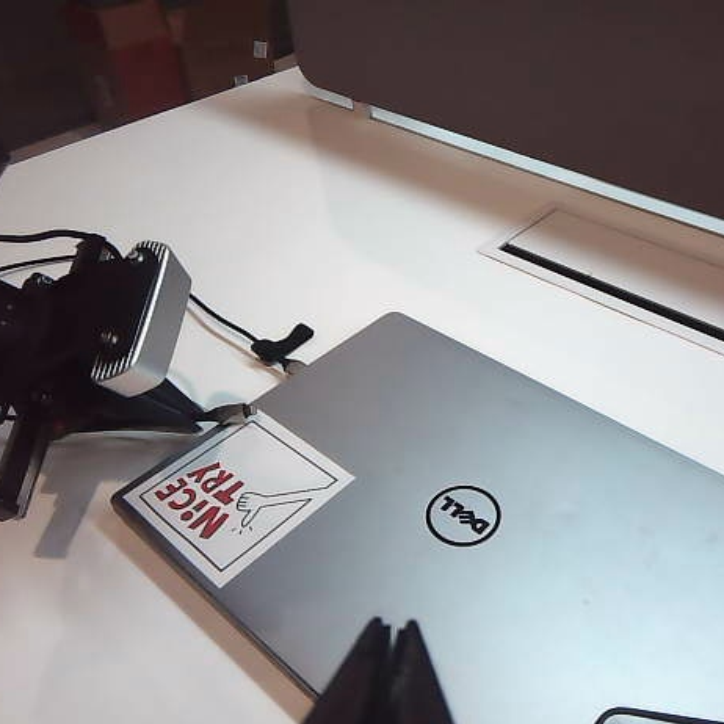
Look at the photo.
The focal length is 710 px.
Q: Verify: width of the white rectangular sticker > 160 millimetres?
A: No
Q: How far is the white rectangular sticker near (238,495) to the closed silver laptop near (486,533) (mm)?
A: The direct distance between the white rectangular sticker and the closed silver laptop works out to 139 millimetres.
